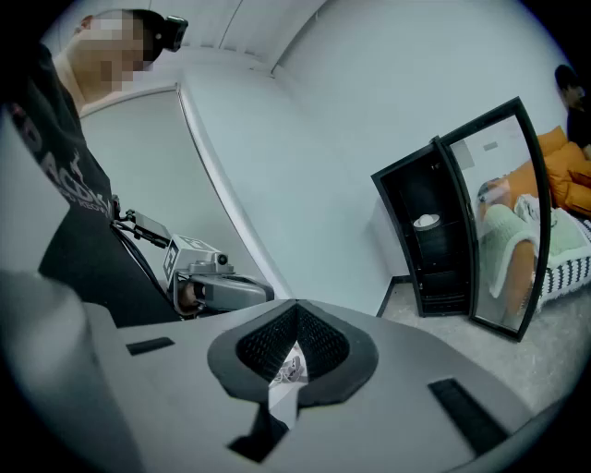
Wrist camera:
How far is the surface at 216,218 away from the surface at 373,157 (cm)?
117.2 centimetres
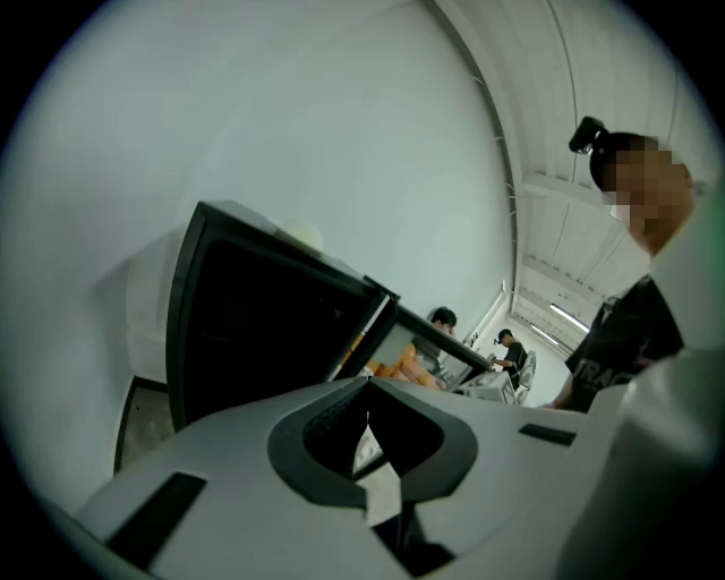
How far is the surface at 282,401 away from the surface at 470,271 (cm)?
207.2 centimetres
